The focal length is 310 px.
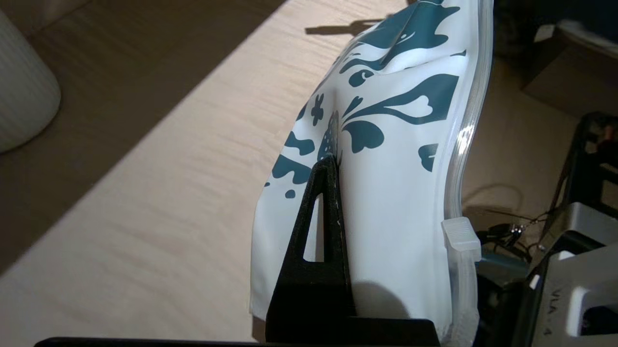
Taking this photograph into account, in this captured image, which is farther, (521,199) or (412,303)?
(521,199)

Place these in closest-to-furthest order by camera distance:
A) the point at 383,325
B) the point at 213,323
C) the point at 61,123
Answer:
the point at 383,325 → the point at 213,323 → the point at 61,123

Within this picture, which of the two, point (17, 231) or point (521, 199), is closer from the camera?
point (17, 231)

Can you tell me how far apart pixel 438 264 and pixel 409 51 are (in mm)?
79

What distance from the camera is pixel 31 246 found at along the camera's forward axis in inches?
7.35

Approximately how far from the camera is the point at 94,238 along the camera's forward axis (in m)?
0.193

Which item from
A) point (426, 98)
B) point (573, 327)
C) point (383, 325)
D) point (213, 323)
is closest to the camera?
point (383, 325)

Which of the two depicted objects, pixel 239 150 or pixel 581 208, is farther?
pixel 581 208

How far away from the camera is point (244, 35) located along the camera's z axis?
0.954ft

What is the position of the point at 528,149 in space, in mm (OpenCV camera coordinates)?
(809, -101, 1171)

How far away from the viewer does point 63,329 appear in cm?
17.0

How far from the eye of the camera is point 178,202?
21.0 centimetres

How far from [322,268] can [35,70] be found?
10.03 inches

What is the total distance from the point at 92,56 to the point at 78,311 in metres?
0.200

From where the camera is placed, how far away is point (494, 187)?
1078mm

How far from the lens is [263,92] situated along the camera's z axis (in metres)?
0.262

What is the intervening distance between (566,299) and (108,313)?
0.472m

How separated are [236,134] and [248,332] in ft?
0.452

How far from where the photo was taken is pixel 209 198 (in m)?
0.214

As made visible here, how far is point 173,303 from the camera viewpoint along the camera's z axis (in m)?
0.183

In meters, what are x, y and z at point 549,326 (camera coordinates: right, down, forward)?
(0.290, 0.185, 0.382)

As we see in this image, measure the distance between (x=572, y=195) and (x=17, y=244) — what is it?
0.628 m

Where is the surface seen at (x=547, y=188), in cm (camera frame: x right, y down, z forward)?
(83.0, 4.1, 110.2)
